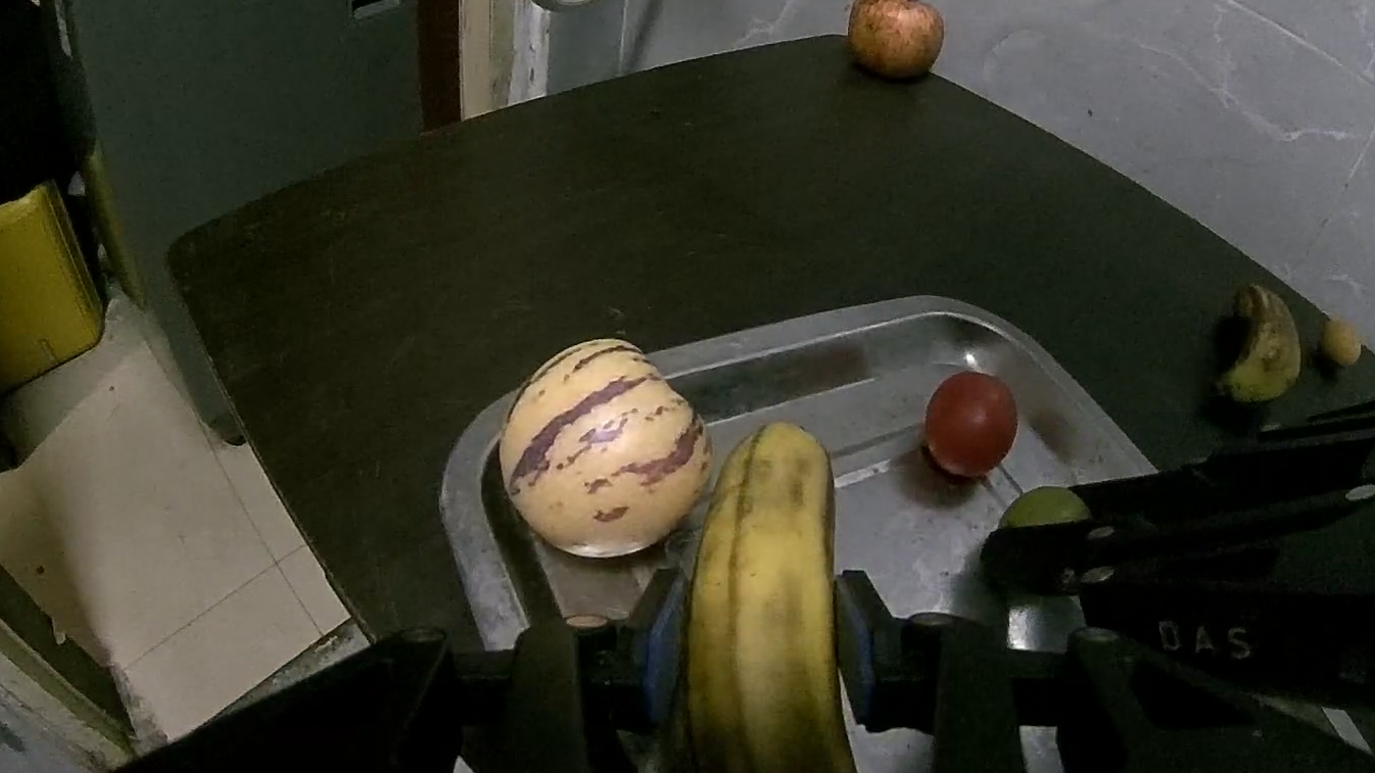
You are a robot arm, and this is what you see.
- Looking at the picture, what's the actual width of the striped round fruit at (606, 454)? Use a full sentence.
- The striped round fruit at (606, 454) measures 0.045 m across.
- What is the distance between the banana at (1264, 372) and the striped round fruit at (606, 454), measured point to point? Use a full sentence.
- The distance of the banana at (1264, 372) from the striped round fruit at (606, 454) is about 0.272 m.
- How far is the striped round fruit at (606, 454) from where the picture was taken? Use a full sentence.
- The distance between the lens and the striped round fruit at (606, 454) is 0.159 m.
